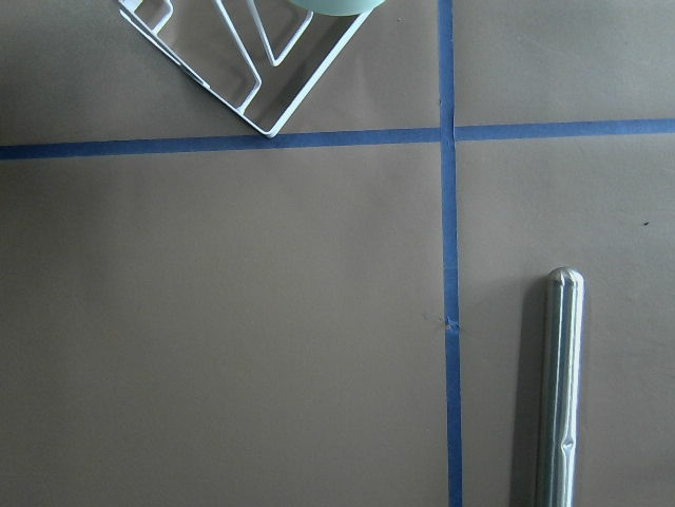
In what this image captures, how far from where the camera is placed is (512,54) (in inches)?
13.13

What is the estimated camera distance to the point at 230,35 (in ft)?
1.100

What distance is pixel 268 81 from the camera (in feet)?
1.101

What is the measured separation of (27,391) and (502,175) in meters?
0.370

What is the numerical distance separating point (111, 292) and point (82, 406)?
8.6 cm

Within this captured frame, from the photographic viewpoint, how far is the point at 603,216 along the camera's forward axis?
33.9 cm

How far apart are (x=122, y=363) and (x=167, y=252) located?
0.086 m

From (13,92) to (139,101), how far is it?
0.090 metres

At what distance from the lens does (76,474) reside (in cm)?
35.4

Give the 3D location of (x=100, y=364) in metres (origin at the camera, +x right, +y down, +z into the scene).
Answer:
(-0.169, 0.077, 0.350)

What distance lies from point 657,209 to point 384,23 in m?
0.227

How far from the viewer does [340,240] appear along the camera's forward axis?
34.3 centimetres

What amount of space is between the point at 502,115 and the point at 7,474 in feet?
1.432

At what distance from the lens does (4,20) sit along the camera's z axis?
0.337 metres

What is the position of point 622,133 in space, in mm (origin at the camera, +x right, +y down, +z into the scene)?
(195, -84, 335)

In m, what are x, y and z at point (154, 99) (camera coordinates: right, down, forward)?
(-0.127, -0.108, 0.339)

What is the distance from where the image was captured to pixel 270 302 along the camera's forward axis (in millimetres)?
346

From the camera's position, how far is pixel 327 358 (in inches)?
13.69
